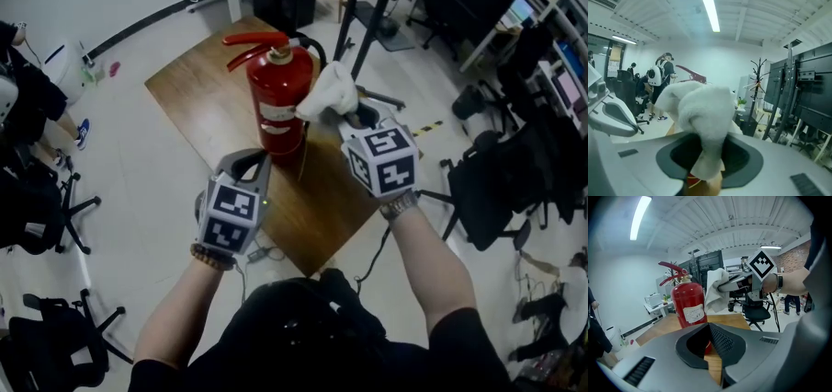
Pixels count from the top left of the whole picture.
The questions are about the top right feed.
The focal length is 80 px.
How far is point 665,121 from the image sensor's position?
1822mm

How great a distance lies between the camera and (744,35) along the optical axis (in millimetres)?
1928

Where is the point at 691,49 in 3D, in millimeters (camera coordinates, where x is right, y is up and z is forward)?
(-688, 1797, 2458)

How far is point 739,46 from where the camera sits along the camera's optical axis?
2166 mm

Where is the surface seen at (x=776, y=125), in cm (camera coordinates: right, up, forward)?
(249.0, -109.6, 229.5)

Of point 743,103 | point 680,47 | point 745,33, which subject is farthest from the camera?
point 680,47

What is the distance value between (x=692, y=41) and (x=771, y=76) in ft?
9.269

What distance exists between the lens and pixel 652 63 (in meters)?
2.809

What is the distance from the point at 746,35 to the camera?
6.220ft

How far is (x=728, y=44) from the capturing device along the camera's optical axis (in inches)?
87.60

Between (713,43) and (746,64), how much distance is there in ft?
4.620

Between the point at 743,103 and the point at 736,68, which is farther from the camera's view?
the point at 736,68

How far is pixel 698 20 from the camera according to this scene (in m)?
1.559

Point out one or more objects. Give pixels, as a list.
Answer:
- cloth [700, 109]

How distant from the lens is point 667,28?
1.904m

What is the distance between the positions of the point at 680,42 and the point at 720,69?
199.4 centimetres

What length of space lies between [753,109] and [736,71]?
4.299ft

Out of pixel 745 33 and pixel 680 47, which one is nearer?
pixel 745 33
